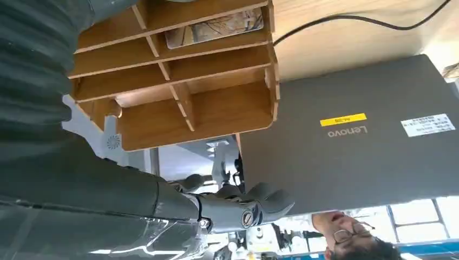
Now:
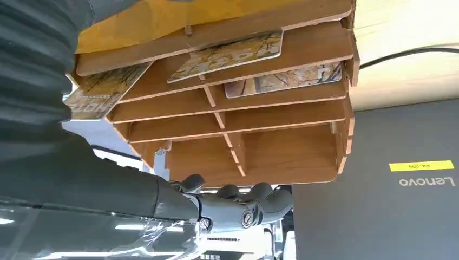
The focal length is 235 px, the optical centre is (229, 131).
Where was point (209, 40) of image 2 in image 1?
out of view
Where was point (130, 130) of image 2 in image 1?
[77, 88]
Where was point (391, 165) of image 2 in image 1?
[321, 121]
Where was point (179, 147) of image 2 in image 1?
[129, 113]
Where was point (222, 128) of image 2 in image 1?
[167, 80]
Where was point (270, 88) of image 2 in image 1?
[206, 37]
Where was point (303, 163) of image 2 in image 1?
[244, 114]
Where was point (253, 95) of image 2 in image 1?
[192, 45]
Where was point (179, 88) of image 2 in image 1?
[122, 37]
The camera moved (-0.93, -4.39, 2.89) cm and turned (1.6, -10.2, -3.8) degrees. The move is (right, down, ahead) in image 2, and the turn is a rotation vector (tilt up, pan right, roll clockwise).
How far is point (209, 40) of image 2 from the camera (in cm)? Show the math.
Same point in image 1: out of view, so can't triangulate
Depth ≈ 15.0 cm
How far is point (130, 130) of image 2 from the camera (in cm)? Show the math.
Same point in image 1: (77, 88)
Lens distortion: small
With the camera's turn undone = (77, 88) rotated by (-1.6, 10.2, 3.8) degrees = (134, 91)
Shift in y = 91 - 130 = -39 px
Pixels from centre = 91 - 131 = -40 px
Depth = (focal length * move down - pixels from centre * move ahead) / shift = (235 * (-4.39) - (-40) * 2.89) / (-39) = (-1031.65 - (-115.6)) / (-39) = -916.05 / (-39) = 23.5 cm
